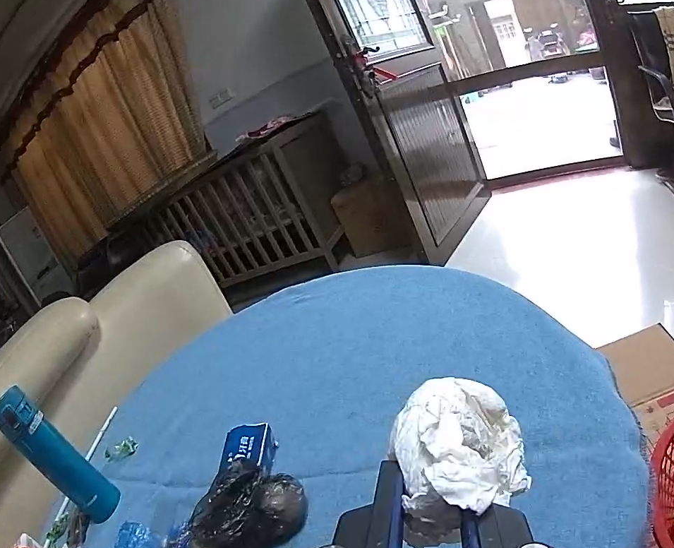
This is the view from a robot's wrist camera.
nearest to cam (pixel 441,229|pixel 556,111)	Pixel 441,229
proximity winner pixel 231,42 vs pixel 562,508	Pixel 562,508
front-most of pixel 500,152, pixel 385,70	Pixel 385,70
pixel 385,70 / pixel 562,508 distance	5.8 feet
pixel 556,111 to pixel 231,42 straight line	6.8 feet
